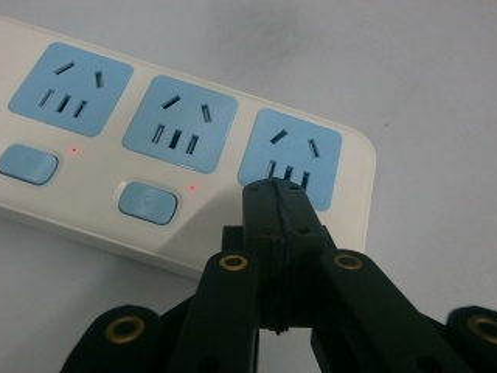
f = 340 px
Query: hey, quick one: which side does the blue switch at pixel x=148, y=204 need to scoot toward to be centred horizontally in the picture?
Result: right
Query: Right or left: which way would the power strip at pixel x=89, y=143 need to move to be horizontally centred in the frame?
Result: right
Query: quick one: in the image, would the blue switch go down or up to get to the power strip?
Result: up
